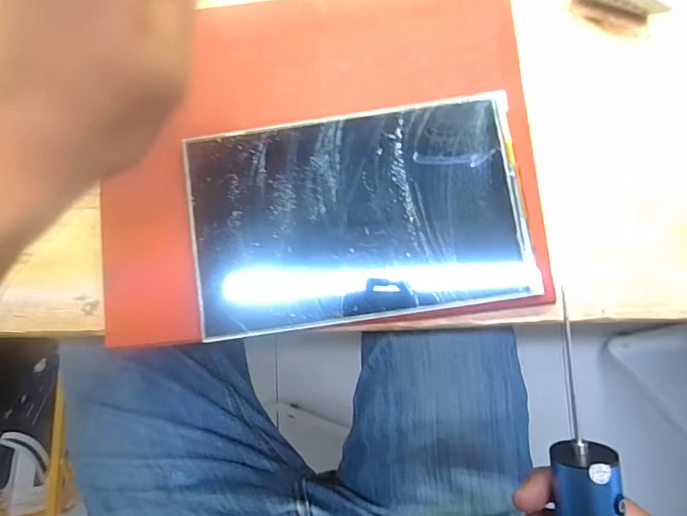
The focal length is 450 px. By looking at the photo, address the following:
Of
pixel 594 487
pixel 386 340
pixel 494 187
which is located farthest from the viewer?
pixel 386 340

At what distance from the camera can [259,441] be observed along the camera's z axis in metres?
0.462

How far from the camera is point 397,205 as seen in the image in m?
0.250

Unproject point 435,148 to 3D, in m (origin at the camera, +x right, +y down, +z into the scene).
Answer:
(0.052, -0.061, 0.253)

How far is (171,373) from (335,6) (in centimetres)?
35.5

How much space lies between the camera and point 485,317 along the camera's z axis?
25.3cm

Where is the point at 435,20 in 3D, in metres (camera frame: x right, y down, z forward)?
(0.053, -0.137, 0.261)

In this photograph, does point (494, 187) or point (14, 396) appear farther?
point (14, 396)

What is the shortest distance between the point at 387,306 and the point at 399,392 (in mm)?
169

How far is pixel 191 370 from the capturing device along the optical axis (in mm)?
461

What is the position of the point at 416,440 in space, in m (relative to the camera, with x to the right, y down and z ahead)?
(0.060, 0.149, 0.370)

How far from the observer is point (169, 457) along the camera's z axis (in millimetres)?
415

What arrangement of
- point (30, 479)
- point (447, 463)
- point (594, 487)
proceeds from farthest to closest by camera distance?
point (30, 479), point (447, 463), point (594, 487)

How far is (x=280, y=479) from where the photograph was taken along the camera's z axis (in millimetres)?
416

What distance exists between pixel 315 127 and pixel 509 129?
0.109 metres

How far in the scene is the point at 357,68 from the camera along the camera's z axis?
26.4cm

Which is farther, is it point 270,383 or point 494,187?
point 270,383

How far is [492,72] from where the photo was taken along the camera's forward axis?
25.8cm

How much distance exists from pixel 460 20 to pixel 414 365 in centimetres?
25.4

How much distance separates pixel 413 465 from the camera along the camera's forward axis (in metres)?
0.372

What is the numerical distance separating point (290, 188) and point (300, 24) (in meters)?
0.099

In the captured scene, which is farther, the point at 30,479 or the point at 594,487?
the point at 30,479

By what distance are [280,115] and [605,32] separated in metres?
0.198
